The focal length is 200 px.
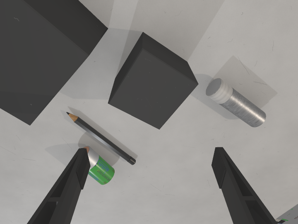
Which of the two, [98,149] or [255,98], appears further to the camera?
[98,149]

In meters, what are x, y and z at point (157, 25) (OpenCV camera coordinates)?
(0.008, -0.077, 0.177)

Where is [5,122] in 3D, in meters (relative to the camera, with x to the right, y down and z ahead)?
(-0.168, 0.013, 0.234)

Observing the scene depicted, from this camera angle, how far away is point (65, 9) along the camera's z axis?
0.133m

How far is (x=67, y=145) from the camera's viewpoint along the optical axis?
256 millimetres

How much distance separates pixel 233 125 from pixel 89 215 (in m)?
0.284

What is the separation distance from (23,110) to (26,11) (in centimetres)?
6.4

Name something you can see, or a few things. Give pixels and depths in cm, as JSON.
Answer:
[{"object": "box", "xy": [42, 51], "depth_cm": 11.4}, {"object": "pencil", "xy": [102, 138], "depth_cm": 24.1}, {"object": "battery", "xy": [235, 103], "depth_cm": 20.0}, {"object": "block", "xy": [152, 82], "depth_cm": 15.3}]

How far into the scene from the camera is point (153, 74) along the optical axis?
149 mm

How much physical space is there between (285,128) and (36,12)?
0.277 m

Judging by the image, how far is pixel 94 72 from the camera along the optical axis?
201 millimetres

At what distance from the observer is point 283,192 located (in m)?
0.321

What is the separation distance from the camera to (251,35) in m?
0.184

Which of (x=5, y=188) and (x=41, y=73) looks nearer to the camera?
(x=41, y=73)

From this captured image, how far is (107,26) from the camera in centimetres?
17.7

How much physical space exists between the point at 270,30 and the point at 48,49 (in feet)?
0.607

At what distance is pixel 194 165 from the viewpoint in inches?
11.08

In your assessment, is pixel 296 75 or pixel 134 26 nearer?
pixel 134 26
